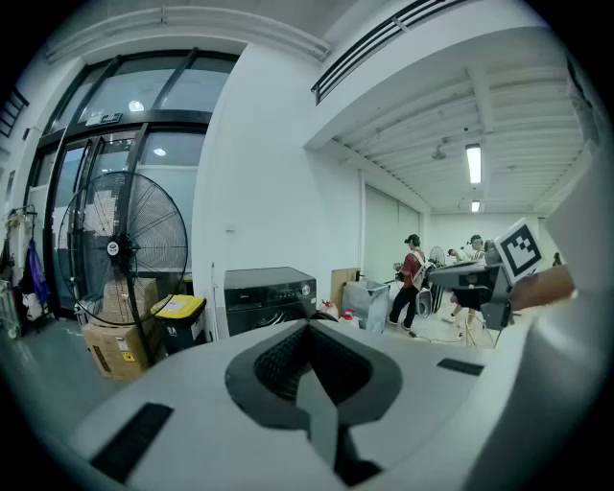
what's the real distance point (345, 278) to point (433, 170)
276.8 centimetres
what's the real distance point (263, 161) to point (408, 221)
429.6 centimetres
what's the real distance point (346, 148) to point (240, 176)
172.4 centimetres
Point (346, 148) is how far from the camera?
201.9 centimetres
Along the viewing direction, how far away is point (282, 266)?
166.0 centimetres
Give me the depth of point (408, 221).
383.5 centimetres
